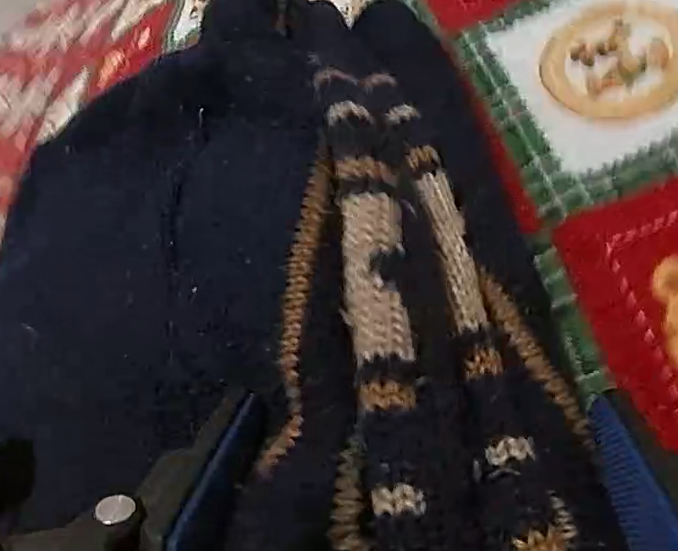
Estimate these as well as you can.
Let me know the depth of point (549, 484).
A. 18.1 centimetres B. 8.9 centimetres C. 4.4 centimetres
B.
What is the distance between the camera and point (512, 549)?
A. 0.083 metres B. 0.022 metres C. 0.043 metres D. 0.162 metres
A.
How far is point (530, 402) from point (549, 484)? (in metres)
0.017 metres
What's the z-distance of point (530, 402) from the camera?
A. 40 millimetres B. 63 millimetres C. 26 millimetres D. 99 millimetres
D.
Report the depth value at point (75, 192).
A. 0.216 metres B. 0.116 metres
A.
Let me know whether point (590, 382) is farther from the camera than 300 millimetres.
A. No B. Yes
A.
